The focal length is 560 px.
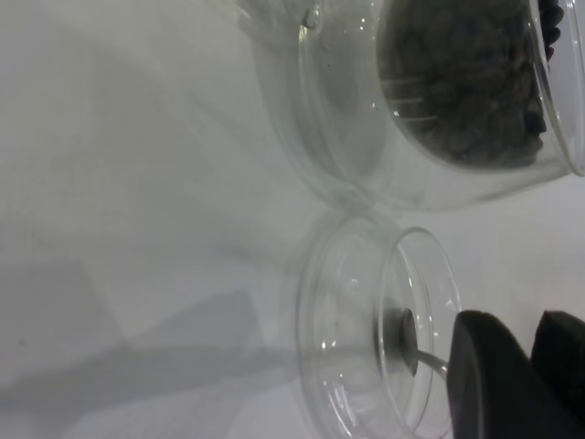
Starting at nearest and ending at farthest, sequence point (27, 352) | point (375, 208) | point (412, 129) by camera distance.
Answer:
point (27, 352), point (412, 129), point (375, 208)

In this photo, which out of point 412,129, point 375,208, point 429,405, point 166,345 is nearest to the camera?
point 166,345

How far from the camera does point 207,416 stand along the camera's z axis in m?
0.144

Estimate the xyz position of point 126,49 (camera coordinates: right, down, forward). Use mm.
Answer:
(-41, -42, 135)

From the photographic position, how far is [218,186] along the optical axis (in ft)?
0.512

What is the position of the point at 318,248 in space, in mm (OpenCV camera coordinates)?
(7, 8, 193)

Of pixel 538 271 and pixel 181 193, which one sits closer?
pixel 181 193

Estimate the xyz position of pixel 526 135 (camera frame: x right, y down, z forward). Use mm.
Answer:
(67, -27, 166)

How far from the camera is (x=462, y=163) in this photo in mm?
184

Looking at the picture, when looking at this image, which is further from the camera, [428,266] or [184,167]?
[428,266]

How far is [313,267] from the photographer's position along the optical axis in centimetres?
18.9

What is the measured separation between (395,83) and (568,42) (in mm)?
71

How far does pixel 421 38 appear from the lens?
0.162m

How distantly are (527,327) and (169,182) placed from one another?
0.338m

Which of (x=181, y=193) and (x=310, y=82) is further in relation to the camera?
(x=310, y=82)

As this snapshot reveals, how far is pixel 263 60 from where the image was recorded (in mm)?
179

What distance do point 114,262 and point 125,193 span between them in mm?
16

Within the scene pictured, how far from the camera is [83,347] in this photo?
0.386ft

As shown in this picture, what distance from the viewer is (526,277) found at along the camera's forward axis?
0.414m

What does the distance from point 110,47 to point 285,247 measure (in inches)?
3.07

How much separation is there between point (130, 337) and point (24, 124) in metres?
0.051

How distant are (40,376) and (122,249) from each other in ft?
0.104

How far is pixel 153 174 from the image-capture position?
0.451ft
